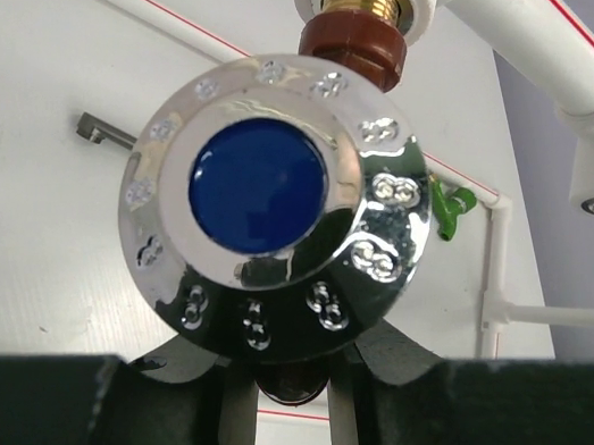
distance camera the spot at (116, 48)
Answer:
Looks like 466 mm.
What depth does the camera see the spot at (574, 33) at?
Answer:
165 mm, roughly.
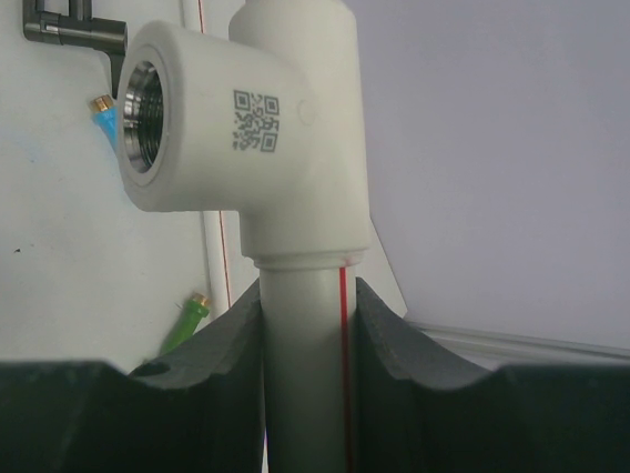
distance camera the spot at (92, 138)
Answer:
Looks like 435 mm.
What depth does the camera see the spot at (64, 336) at?
Answer:
409 mm, roughly.
